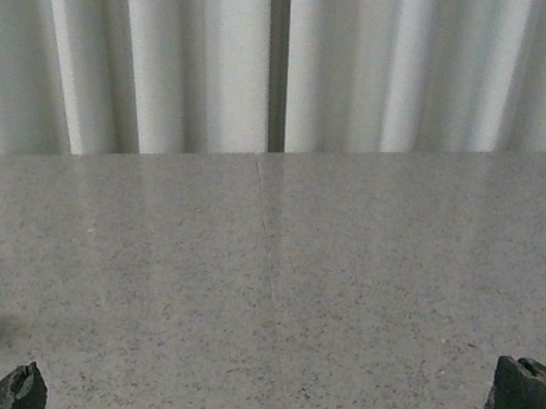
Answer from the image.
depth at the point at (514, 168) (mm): 648
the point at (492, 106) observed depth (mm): 697
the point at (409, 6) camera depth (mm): 639
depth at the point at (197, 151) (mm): 713
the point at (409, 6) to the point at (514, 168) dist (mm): 210
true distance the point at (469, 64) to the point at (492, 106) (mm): 56
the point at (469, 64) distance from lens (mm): 693
